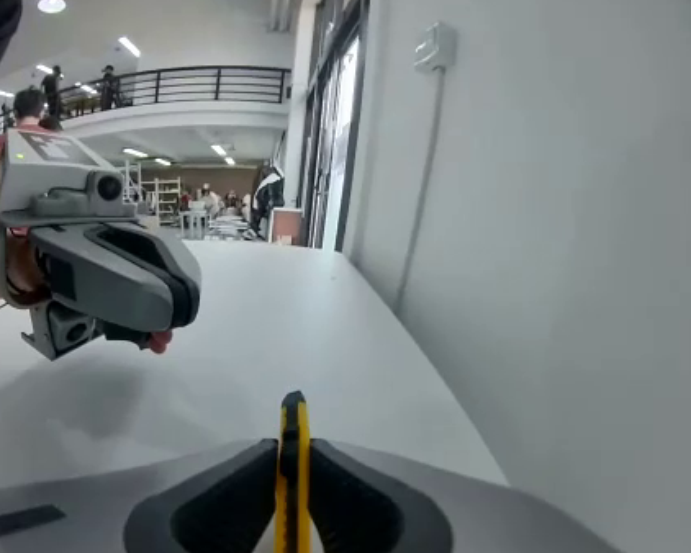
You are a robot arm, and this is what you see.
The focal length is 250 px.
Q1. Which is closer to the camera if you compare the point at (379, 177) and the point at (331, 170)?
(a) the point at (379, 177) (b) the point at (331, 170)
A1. (a)

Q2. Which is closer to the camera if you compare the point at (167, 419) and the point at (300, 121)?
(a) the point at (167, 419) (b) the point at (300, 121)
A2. (a)

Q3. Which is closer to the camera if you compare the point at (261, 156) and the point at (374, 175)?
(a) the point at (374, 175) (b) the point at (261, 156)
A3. (a)

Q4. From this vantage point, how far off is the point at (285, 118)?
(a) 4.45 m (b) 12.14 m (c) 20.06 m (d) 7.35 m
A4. (a)

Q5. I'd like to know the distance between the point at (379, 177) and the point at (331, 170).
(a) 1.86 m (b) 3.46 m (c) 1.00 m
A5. (a)

